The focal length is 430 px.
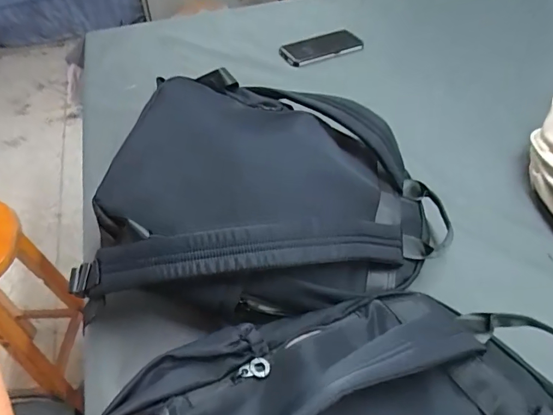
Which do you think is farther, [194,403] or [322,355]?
[322,355]

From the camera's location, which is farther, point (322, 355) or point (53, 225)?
point (53, 225)

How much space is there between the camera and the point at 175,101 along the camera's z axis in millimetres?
575

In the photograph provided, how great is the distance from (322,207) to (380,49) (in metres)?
0.59

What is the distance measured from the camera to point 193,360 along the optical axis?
0.36 metres

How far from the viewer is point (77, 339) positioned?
135.0cm

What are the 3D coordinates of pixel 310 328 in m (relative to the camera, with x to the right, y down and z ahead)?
(0.032, 0.114, 0.403)

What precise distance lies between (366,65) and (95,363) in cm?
76.6

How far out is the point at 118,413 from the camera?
30.9 centimetres

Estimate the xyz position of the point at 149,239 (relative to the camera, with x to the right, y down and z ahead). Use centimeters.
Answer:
(-12.5, 3.2, 41.5)

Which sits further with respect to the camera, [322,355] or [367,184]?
[367,184]

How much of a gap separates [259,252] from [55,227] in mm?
1866

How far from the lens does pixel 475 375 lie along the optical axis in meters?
0.38

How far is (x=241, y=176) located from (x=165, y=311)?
0.596 feet

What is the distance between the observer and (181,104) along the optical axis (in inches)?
22.72

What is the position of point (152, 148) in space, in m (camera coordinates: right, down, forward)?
(-0.154, -0.073, 0.519)

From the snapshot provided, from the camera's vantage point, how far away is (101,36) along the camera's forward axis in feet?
3.62

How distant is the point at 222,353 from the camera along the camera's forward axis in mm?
366

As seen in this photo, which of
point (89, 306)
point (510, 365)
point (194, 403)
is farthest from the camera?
point (89, 306)

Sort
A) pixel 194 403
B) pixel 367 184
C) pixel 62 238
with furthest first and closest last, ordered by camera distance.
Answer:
pixel 62 238 → pixel 367 184 → pixel 194 403

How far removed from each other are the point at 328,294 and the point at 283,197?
11.4 cm

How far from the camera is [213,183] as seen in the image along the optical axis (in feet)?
1.67

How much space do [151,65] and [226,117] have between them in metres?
0.51
